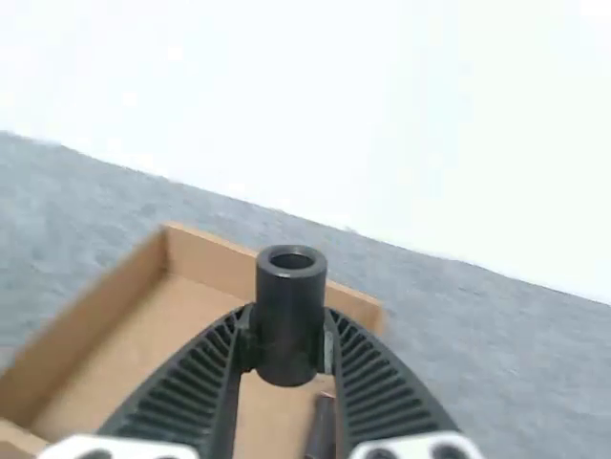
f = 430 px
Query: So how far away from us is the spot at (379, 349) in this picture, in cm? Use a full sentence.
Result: The camera sees the spot at (379, 349) at a depth of 10.2cm.
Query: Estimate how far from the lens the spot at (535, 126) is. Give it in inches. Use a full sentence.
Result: The spot at (535, 126) has a depth from the camera of 13.2in.
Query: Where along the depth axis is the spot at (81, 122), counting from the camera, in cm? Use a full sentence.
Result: From where the picture was taken, the spot at (81, 122) is about 40.4cm away.
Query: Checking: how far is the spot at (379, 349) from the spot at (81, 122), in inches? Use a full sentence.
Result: A straight line from the spot at (379, 349) to the spot at (81, 122) would be 15.9in long.
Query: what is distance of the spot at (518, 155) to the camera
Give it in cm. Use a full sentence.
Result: From where the picture was taken, the spot at (518, 155) is about 34.8cm away.
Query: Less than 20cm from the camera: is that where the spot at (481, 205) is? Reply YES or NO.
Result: NO
